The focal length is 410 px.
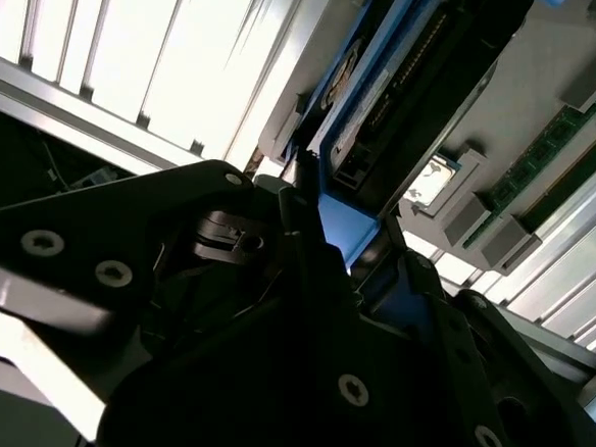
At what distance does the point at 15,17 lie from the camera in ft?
0.795

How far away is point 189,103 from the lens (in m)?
0.265

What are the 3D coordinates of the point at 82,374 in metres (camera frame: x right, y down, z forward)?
(-0.033, 0.023, 0.062)

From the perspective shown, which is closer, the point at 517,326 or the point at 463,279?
the point at 463,279

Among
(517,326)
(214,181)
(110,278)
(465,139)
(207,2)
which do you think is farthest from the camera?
(517,326)

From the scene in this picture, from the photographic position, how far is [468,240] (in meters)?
0.272

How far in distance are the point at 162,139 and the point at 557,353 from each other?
0.387 m

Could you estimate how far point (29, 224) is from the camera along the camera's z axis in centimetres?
6.9

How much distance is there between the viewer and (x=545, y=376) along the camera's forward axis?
3.93 inches

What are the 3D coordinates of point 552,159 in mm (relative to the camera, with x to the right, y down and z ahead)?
(150, -38, 236)

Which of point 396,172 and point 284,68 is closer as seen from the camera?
point 396,172

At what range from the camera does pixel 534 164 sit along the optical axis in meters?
0.249

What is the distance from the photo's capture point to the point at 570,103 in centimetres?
23.4

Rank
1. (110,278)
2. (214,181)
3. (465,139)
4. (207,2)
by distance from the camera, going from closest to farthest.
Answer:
(110,278), (214,181), (207,2), (465,139)

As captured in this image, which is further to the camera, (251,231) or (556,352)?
(556,352)

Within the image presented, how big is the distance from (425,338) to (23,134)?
1338 millimetres

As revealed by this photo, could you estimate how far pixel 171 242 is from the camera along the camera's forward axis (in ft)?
0.322

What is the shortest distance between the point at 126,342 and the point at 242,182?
5.5 cm

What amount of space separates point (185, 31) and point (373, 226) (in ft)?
0.615

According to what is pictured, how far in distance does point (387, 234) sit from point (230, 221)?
54 mm

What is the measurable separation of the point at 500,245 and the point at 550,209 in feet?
0.129

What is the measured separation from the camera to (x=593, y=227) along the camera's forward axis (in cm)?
29.7

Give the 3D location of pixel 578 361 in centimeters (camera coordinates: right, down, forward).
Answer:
(26.1, 12.9, 37.1)
